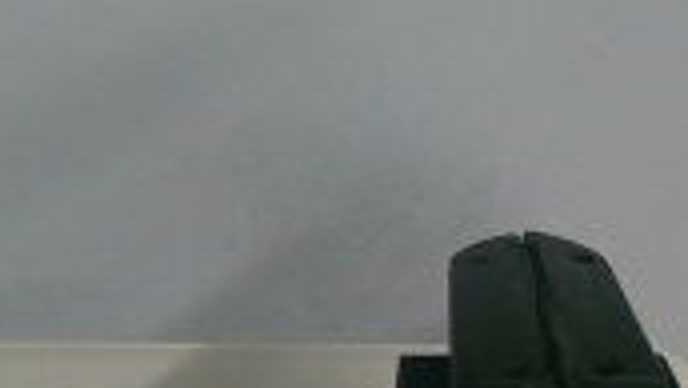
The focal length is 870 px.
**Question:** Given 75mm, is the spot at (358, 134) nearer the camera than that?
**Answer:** No

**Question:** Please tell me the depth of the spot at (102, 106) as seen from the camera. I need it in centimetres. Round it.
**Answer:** 18

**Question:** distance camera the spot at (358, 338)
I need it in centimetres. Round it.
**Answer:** 17

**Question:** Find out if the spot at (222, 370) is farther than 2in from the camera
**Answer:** Yes

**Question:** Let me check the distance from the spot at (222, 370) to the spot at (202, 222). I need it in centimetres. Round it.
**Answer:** 5

